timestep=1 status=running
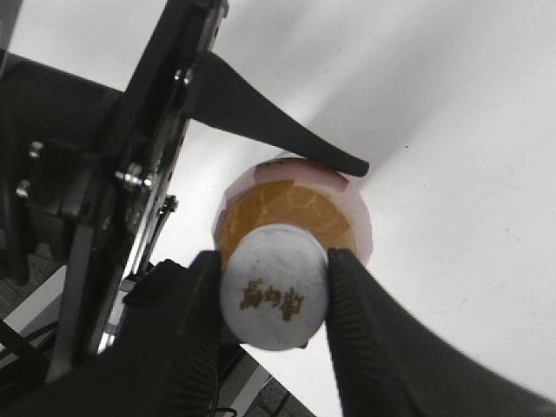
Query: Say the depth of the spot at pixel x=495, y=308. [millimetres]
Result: 309
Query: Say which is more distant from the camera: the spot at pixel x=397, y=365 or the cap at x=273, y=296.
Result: cap at x=273, y=296
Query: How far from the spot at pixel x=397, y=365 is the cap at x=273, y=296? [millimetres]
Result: 44
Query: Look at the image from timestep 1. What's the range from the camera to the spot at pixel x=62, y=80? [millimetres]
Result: 141
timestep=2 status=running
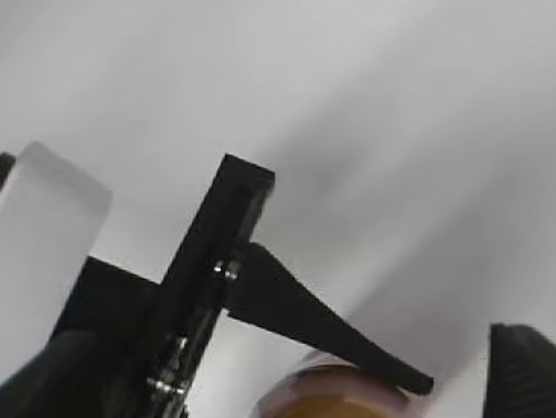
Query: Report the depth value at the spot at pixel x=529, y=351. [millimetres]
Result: 104
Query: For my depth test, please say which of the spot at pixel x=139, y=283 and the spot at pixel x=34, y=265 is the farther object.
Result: spot at pixel x=139, y=283
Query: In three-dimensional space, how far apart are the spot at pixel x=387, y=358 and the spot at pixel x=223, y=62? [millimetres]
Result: 230
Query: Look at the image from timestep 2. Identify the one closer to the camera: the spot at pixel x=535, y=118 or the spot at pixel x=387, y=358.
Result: spot at pixel x=387, y=358
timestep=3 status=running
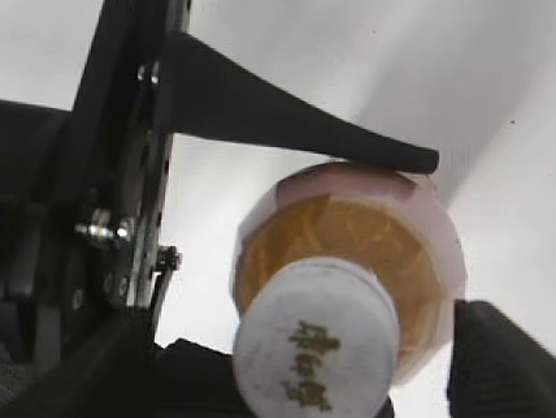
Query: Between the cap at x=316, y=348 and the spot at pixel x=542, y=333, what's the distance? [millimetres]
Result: 235
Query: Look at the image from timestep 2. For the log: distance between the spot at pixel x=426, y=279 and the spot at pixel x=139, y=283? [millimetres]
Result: 198
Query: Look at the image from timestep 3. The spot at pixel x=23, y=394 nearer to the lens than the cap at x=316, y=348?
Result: Yes.
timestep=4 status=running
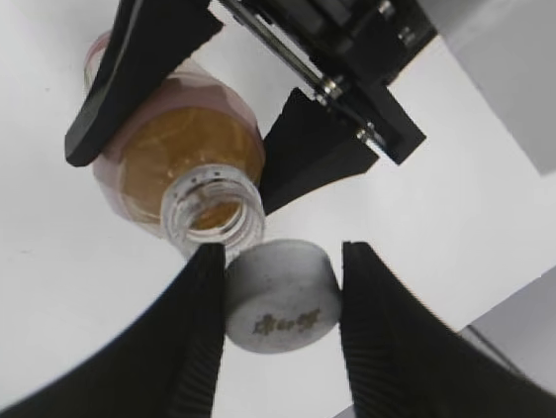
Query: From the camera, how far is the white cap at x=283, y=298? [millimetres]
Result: 107
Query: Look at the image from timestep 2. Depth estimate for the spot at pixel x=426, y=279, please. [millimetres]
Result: 381
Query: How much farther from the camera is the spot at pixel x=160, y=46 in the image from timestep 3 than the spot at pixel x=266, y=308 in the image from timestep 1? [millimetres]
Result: 65
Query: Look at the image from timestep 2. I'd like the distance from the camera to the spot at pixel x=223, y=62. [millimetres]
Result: 411
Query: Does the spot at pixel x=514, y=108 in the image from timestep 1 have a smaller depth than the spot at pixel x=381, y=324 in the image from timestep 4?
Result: No.
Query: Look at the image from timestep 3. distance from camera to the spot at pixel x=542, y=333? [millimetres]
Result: 307
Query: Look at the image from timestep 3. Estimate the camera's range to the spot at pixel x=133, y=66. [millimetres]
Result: 165
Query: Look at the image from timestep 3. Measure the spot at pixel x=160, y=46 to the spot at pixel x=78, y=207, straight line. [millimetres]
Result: 52
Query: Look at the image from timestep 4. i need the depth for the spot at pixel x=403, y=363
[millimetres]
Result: 72
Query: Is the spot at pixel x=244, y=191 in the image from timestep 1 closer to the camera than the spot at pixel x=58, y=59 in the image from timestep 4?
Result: Yes.
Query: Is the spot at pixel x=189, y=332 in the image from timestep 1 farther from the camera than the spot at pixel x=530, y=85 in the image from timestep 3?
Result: No.
